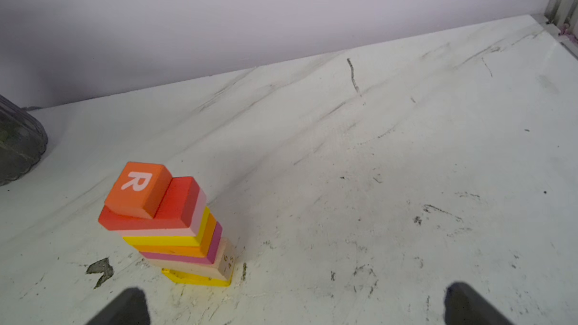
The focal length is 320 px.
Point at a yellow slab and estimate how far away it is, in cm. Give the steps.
Position in the image: (181, 278)
Edges: (164, 274), (229, 283)
Apparent size = √((229 - 164)² + (283 - 274)²) = 66 px
Physical size ≈ 6.1 cm
Distance from the camera = focal length · physical size / apparent size = 320 · 6.1 / 66 = 29.6 cm
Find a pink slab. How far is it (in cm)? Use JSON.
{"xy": [207, 260], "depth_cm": 25.1}
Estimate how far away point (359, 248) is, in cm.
30.3
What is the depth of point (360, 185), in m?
0.346
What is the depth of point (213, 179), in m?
0.383
